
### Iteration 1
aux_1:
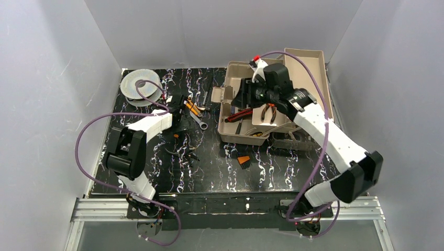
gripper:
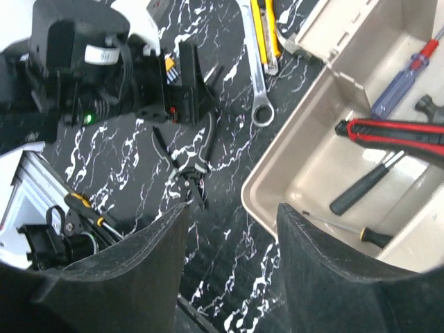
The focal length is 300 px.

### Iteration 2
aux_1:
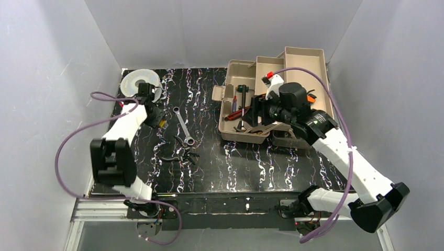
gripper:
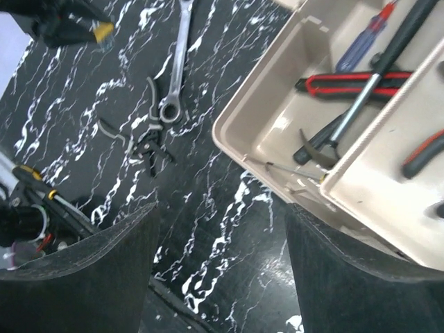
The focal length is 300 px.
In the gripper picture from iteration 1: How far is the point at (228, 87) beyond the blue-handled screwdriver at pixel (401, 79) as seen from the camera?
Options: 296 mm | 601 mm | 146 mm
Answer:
146 mm
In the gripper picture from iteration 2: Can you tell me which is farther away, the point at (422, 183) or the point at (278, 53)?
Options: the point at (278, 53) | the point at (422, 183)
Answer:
the point at (278, 53)
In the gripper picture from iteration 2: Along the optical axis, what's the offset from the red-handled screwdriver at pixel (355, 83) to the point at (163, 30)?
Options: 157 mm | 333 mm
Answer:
157 mm
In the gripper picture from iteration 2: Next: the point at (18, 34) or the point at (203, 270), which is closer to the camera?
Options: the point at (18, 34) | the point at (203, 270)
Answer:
the point at (203, 270)
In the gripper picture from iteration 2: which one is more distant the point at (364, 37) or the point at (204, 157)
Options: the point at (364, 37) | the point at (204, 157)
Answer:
the point at (204, 157)
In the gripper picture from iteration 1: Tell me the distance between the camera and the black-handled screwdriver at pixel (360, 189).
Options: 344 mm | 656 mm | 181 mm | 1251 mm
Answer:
344 mm
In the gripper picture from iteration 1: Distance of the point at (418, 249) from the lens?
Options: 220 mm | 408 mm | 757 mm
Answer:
220 mm
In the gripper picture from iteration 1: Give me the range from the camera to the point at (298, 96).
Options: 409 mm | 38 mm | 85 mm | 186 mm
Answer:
409 mm
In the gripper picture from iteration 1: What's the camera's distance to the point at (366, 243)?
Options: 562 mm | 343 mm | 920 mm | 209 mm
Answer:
343 mm
